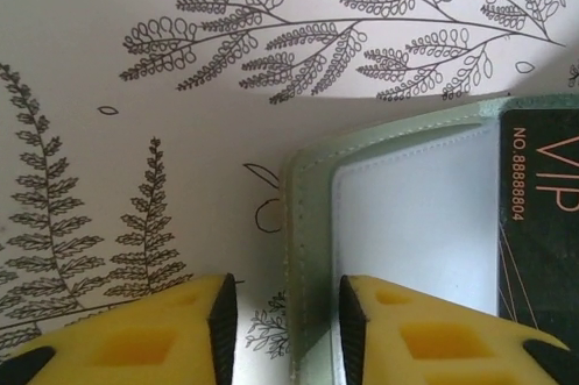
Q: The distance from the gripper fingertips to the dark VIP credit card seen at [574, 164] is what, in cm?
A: About 7.3 cm.
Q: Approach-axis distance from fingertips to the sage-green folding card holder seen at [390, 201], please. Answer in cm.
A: Around 1.9 cm to go.
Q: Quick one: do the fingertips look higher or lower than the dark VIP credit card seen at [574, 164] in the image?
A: In the image, the fingertips appear lower than the dark VIP credit card seen at [574, 164].
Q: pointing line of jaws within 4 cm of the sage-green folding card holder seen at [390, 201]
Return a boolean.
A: true
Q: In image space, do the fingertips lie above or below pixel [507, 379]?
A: The fingertips appear above pixel [507, 379] in the frame.
